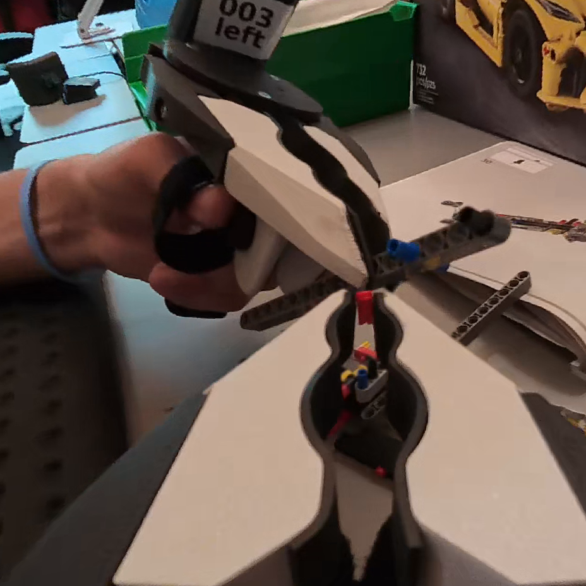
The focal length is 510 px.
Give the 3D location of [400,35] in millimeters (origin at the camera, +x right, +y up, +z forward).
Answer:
(119, 265, 558)

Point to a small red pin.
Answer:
(363, 307)

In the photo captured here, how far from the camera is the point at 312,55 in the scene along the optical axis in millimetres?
543

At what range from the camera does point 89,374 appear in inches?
11.57

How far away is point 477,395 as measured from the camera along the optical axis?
0.089 metres

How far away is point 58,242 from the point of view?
12.78 inches

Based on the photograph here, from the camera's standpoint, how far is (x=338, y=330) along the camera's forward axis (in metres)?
0.117

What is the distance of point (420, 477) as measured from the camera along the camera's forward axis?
0.073 metres

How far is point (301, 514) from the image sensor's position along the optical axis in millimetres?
70

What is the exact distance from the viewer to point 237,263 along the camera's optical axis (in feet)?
0.711

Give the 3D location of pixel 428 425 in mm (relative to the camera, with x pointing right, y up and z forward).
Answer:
(24, -24, 83)

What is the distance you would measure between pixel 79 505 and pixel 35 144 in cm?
76.2
